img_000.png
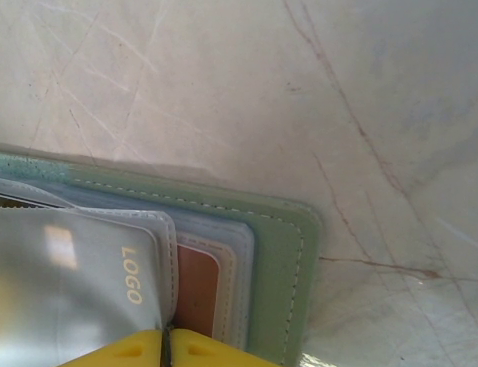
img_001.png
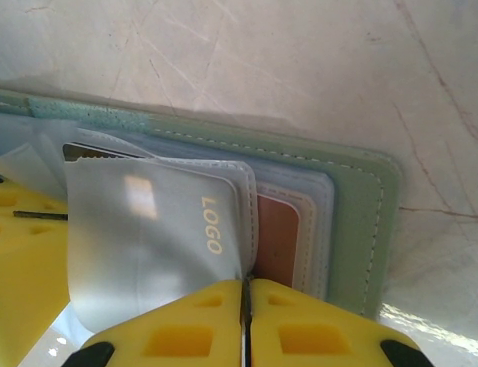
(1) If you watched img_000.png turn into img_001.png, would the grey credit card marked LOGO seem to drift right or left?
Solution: Right.
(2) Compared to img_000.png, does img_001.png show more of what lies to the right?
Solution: No.
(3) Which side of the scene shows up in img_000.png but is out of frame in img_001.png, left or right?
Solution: Right.
